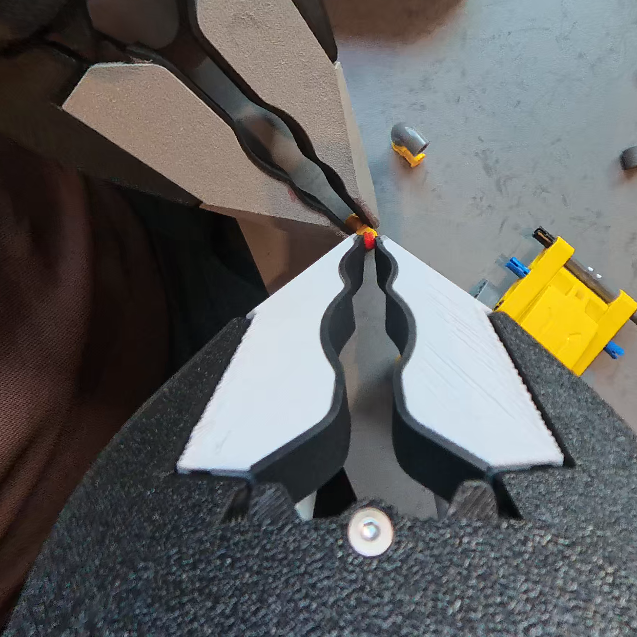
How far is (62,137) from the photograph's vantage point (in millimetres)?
108

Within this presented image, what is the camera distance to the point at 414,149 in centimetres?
13.9

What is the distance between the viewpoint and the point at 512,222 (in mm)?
152

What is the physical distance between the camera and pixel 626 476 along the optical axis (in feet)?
0.191

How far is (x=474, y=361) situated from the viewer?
0.081 metres

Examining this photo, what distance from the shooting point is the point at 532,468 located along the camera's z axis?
0.062m

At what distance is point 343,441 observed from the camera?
0.265 feet

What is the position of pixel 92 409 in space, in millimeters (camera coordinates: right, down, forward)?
(-120, 48, 244)

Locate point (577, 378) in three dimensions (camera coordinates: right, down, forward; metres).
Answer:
(0.054, 0.012, 0.075)

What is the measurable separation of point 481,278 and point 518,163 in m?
0.051

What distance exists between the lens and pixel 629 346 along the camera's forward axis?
14.6cm

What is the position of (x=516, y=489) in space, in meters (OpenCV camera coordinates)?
(0.031, 0.026, 0.060)

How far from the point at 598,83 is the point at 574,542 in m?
0.176

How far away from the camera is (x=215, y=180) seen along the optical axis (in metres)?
0.124

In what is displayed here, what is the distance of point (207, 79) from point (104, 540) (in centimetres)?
18.0

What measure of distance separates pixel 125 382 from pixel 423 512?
0.190 meters
